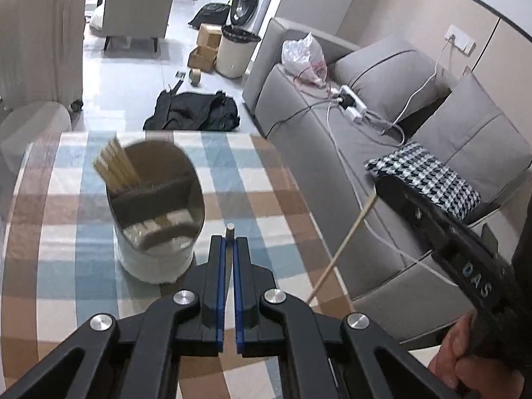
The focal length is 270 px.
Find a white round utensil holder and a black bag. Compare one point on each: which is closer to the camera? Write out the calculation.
White round utensil holder: at (155, 226), depth ≈ 32.3 cm
Black bag: at (197, 110), depth ≈ 110.6 cm
Comparison: 32.3 < 110.6
Answer: white round utensil holder
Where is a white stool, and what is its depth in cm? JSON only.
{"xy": [32, 131], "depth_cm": 66.5}
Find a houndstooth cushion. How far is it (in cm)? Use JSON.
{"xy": [424, 178], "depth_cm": 57.8}
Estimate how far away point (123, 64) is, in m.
1.400
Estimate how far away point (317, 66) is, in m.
1.006
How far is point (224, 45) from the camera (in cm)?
144.5
